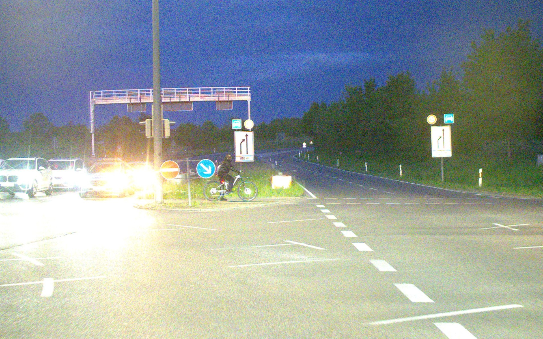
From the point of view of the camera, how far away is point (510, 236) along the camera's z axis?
1973cm

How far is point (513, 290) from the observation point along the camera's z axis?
11696mm

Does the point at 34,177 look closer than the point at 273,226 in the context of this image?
No

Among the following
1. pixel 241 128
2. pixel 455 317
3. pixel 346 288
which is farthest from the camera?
pixel 241 128

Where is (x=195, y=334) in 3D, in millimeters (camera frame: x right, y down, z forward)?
(-653, 1482, 8561)

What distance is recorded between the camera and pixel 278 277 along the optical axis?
41.6 feet

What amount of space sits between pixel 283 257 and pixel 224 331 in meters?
6.70

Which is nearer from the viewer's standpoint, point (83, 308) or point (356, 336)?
point (356, 336)

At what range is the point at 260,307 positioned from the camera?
1019cm

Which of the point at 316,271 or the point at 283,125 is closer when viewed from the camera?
the point at 316,271

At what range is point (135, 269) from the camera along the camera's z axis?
13.7m

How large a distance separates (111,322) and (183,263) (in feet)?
17.5

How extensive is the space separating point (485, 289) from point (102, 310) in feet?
15.5

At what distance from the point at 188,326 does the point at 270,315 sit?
0.95 metres

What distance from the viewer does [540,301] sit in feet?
35.2

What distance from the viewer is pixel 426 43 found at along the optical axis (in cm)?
6251

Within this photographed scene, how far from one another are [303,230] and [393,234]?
2.02 m

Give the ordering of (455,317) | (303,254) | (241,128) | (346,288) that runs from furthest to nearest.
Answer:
(241,128) > (303,254) > (346,288) > (455,317)

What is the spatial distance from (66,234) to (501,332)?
1276 cm

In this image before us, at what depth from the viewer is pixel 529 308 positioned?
1017 centimetres

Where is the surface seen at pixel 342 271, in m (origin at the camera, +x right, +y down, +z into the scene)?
(1.02, 1.46, 13.48)

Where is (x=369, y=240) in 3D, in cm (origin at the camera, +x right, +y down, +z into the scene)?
(192, 142, 1865)

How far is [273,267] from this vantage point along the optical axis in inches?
551
